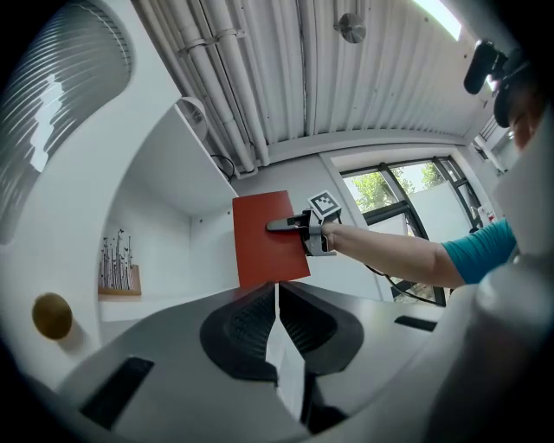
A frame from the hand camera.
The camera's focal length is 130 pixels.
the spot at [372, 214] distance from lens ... 129.0 centimeters
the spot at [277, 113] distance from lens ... 107.2 centimeters
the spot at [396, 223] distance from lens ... 131.1 centimeters
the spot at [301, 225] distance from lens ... 31.5 centimeters
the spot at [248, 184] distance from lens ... 133.9 centimeters
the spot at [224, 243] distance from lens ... 45.1 centimeters
